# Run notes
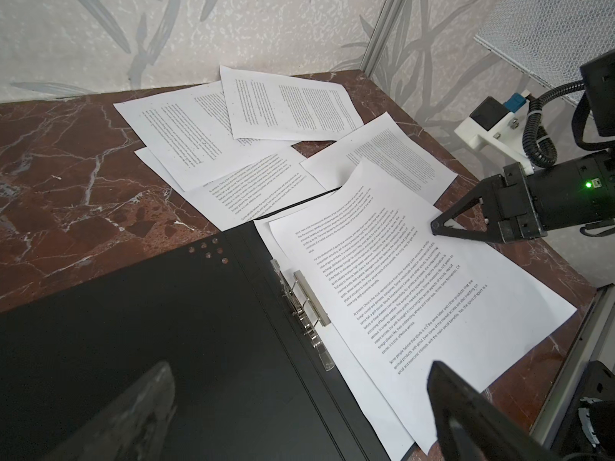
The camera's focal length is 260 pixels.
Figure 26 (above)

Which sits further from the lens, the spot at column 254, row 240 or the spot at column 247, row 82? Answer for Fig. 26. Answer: the spot at column 247, row 82
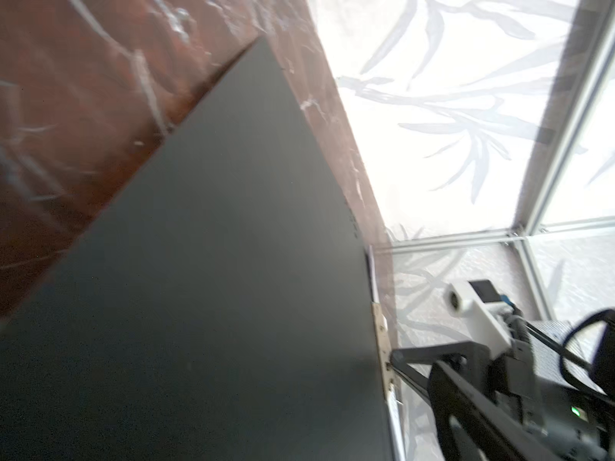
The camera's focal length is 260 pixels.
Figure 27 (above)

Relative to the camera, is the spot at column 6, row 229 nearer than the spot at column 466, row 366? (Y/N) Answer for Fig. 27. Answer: Y
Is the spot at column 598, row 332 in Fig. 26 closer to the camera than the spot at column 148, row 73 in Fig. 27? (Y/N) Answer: N
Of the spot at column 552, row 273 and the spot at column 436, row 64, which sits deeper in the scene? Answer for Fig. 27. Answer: the spot at column 552, row 273
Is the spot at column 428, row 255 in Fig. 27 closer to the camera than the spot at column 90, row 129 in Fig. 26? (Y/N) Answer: N
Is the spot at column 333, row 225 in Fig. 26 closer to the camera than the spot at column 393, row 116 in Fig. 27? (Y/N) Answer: Y
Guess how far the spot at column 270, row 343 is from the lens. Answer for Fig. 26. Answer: 0.284 m
